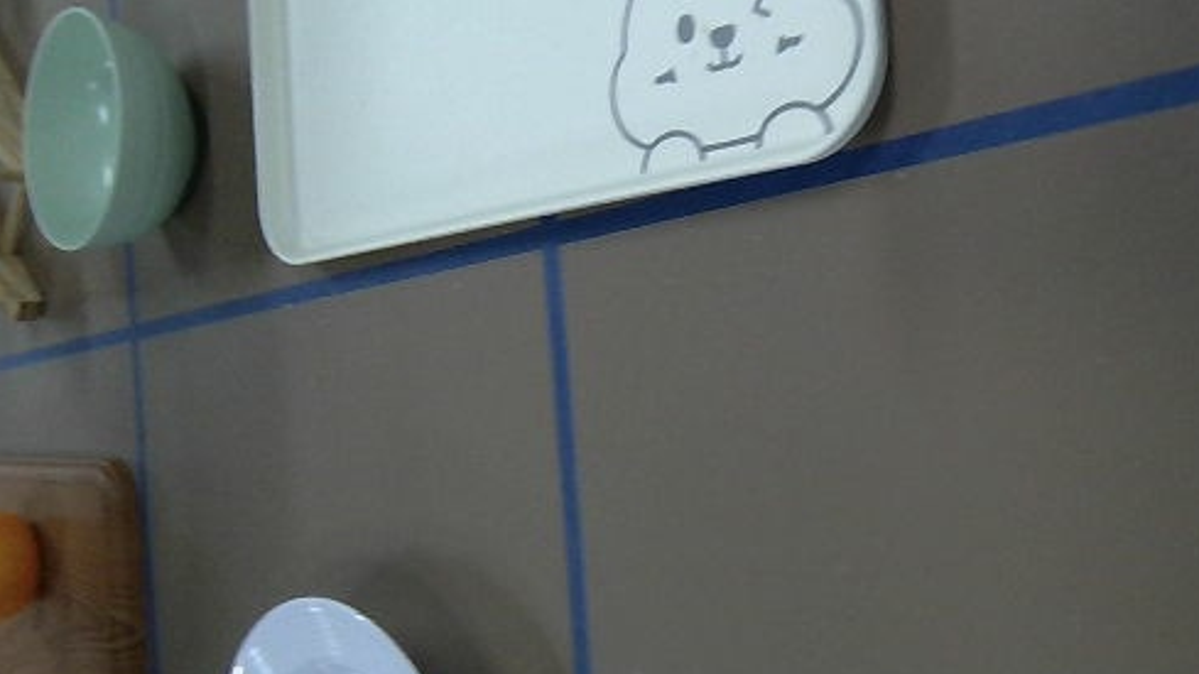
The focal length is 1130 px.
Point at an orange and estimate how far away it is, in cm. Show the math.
Position in the image: (8, 542)
Opposite edges: (9, 515), (9, 616)
Size in the image = 616 - 515 = 101 px
Physical size ≈ 6.8 cm
Distance from the camera = focal length * physical size / size in the image = 1130 * 6.8 / 101 = 76.1 cm
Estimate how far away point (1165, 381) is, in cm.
30.8
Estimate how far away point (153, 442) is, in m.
0.702
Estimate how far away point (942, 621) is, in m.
0.353
